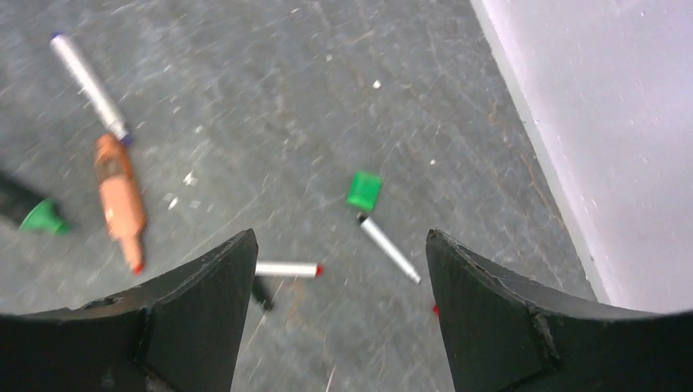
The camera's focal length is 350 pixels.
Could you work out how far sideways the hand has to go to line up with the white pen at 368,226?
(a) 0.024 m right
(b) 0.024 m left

(a) 0.024 m right

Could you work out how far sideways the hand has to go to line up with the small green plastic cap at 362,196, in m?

0.018 m right

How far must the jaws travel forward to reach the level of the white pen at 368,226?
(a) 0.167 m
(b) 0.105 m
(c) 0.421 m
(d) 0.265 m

(b) 0.105 m

